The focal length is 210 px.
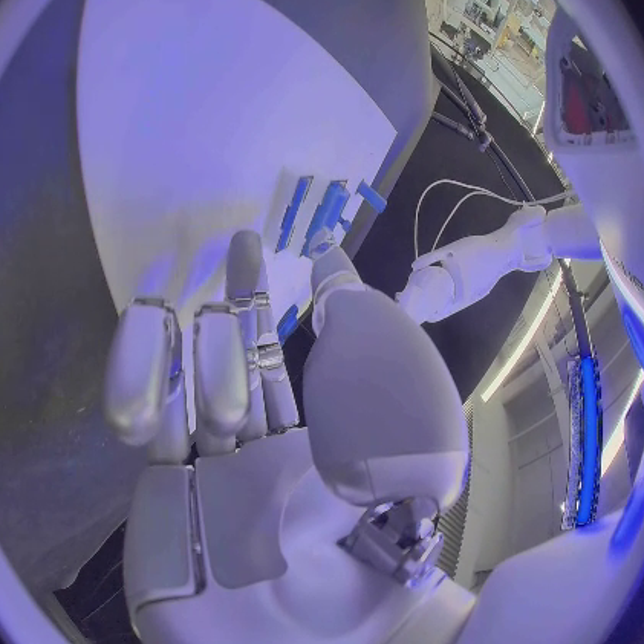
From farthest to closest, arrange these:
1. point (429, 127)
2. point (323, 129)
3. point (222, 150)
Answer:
point (429, 127)
point (323, 129)
point (222, 150)

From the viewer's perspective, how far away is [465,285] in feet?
1.153

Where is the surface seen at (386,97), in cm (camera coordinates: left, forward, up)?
(-7.4, 16.4, 19.1)

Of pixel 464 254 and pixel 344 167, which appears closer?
pixel 344 167

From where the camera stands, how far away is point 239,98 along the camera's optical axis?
2.32 inches

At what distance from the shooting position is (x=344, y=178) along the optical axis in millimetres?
202

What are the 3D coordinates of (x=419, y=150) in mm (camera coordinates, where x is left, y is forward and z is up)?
(-356, 584, 473)

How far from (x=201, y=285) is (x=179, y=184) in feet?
0.198

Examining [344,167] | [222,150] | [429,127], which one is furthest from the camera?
[429,127]

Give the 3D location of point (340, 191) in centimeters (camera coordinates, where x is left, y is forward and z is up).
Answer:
(-1.6, 15.2, 8.3)

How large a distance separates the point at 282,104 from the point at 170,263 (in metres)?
0.085

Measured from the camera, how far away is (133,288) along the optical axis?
0.221 ft

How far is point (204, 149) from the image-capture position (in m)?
0.062

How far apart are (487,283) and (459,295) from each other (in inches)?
2.70

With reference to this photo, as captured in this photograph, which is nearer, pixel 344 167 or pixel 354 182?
pixel 344 167

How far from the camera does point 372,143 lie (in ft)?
0.686

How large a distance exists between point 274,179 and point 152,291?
0.087 m

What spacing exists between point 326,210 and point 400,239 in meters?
0.710

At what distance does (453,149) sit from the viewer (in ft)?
1.751

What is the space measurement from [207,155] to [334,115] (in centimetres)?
10.0

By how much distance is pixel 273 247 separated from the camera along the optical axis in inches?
6.50

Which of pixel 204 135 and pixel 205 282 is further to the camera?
pixel 205 282

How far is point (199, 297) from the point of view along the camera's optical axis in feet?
0.388
